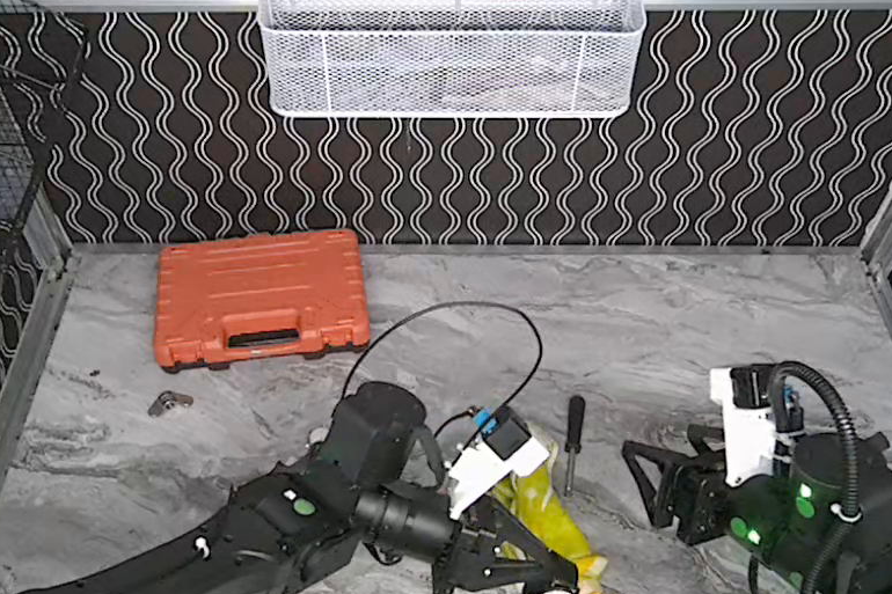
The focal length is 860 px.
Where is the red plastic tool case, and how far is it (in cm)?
(300, 295), 112.7 cm
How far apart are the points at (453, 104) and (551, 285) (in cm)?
35.8
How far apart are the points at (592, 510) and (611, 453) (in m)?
0.082
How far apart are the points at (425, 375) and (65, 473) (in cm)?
44.4
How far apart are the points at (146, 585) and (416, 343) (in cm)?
65.4
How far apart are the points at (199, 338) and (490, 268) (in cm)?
41.6
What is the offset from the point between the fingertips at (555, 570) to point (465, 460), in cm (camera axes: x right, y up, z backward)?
-7.7, 9.6, 3.4
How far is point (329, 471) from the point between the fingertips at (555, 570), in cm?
21.3
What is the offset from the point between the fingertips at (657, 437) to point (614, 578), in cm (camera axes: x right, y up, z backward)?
0.0, -17.1, -17.0
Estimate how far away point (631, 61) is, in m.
0.917
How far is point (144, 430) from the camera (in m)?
1.046
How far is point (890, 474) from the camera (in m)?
0.553
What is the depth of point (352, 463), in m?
0.634
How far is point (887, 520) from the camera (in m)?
0.549
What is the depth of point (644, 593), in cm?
92.1
